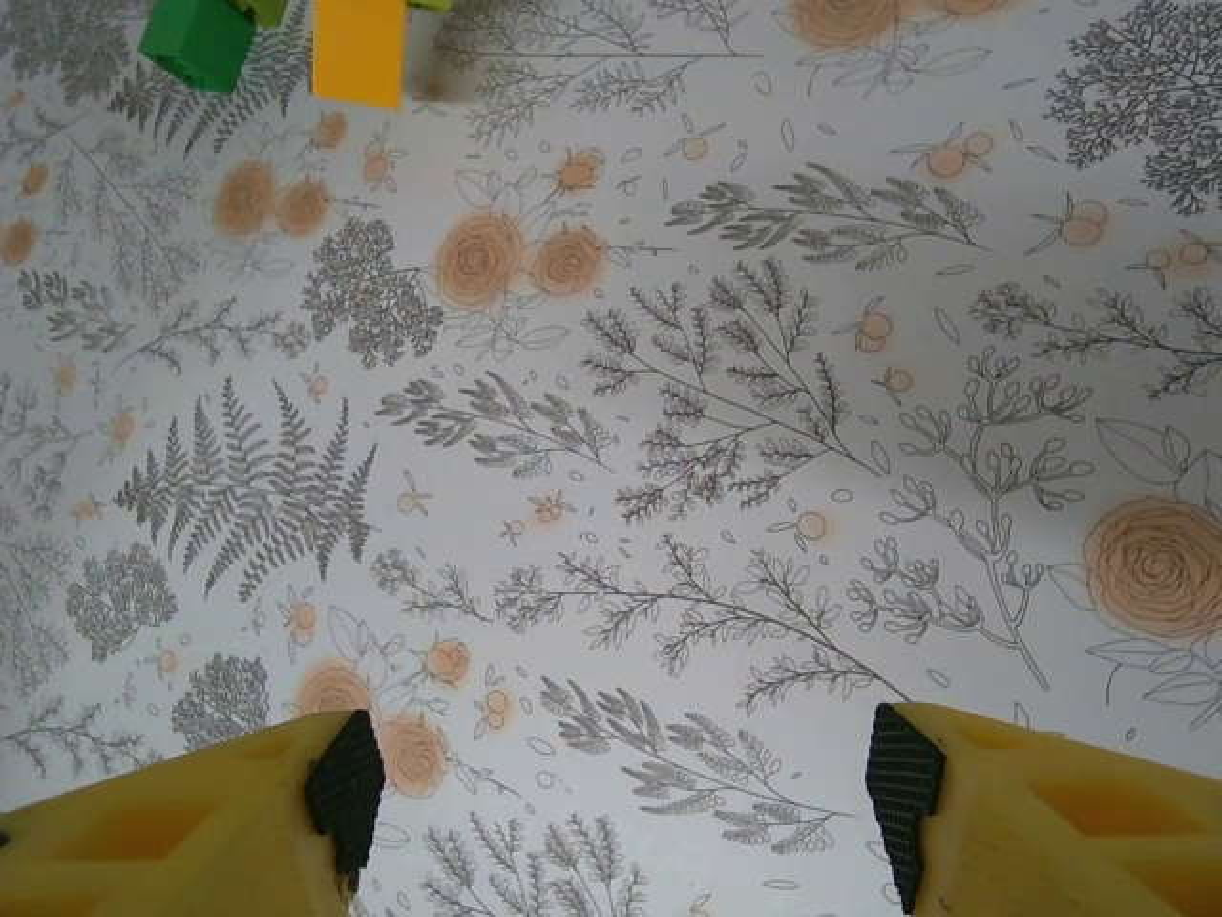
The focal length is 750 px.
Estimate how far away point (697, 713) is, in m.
0.25
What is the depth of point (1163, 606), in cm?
20.6
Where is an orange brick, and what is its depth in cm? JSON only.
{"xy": [358, 46], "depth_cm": 27.0}
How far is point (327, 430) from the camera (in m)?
0.32
